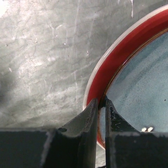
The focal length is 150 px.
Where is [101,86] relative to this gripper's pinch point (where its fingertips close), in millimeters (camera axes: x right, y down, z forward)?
(-2, -16, -1)

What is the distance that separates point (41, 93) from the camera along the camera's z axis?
0.572 ft

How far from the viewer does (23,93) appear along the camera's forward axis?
0.172m

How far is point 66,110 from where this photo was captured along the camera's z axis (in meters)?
0.190

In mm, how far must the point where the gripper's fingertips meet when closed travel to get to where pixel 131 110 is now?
46

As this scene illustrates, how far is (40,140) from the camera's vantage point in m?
0.034

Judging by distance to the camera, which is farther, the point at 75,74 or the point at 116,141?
the point at 75,74

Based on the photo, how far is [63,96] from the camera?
179 millimetres

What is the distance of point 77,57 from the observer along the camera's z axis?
0.517ft

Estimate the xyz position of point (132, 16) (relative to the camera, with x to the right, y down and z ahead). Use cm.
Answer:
(4.8, -6.6, 14.2)

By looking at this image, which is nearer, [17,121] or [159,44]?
[159,44]

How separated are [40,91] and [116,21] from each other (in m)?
0.108

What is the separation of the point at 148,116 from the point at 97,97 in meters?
0.081

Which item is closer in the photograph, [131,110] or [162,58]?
[162,58]

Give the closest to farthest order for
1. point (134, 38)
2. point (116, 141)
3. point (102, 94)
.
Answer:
point (116, 141) < point (134, 38) < point (102, 94)

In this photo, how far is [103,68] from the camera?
0.455 feet

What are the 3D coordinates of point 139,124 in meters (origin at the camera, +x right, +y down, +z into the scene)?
(0.071, 0.053, 0.187)

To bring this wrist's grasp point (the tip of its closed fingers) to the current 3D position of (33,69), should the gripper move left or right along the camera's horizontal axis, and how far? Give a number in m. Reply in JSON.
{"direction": "left", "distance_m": 0.068}

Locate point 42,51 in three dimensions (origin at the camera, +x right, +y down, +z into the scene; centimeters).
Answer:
(-3.8, -3.1, 15.2)

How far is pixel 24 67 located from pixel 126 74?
0.100 m

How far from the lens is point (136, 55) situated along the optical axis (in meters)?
0.135

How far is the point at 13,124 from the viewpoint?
0.191 m

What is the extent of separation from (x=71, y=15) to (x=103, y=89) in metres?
0.073

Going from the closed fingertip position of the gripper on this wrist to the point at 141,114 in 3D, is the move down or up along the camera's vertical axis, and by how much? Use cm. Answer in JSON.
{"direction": "down", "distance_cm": 1.9}

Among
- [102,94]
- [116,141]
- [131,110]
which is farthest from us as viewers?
[131,110]

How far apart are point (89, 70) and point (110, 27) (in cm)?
5.0

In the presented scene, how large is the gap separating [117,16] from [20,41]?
9.2 centimetres
